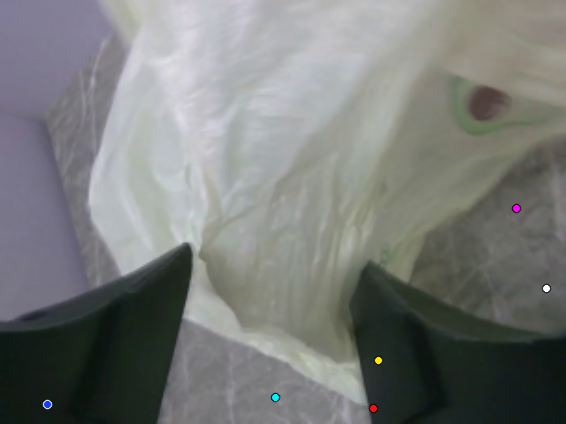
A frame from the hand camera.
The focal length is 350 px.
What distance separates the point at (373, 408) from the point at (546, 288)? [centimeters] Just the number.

21.6

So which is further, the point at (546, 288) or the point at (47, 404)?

point at (546, 288)

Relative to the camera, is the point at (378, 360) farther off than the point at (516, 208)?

No.

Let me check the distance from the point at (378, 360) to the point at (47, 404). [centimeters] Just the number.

8.1

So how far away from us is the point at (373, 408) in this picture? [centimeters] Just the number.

10.5

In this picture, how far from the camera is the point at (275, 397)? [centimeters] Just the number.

34.9

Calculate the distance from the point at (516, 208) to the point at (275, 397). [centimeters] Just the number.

28.0

